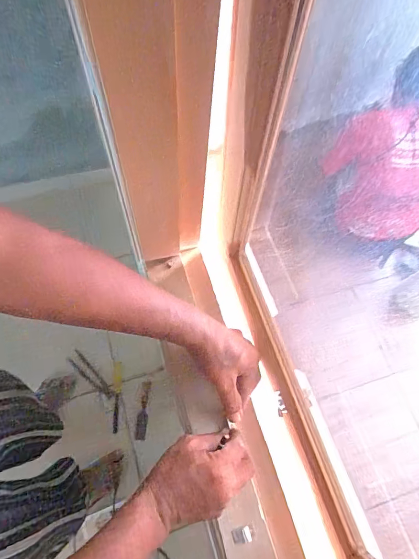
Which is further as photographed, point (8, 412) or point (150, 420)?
point (150, 420)

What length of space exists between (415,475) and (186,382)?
924mm

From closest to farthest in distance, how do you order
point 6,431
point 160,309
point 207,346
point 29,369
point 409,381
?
point 160,309 < point 207,346 < point 6,431 < point 29,369 < point 409,381

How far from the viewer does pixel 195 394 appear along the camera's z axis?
1.314 meters

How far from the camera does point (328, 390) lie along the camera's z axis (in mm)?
1431

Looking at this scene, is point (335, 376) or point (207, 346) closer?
point (207, 346)

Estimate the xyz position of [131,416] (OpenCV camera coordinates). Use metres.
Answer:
(-0.278, 0.487, 1.275)

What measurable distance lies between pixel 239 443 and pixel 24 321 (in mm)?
1093

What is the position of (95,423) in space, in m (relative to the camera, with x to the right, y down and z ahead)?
(-0.398, 0.502, 1.253)

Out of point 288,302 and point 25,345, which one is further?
point 288,302

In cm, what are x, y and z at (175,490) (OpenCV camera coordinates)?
(-3.7, 23.2, 39.5)

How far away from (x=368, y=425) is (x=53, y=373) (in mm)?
1207

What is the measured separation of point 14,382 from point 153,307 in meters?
0.631

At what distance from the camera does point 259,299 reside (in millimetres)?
514

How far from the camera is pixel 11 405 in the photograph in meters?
0.771

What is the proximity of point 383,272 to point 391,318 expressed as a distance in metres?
0.217

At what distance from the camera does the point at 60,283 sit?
0.322 m

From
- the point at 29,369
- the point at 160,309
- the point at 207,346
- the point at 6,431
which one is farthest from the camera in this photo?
the point at 29,369

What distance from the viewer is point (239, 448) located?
0.443 meters

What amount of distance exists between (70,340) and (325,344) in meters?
1.035

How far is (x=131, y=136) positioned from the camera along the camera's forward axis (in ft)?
1.499

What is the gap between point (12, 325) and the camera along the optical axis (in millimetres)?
1260

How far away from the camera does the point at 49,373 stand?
128.6 centimetres
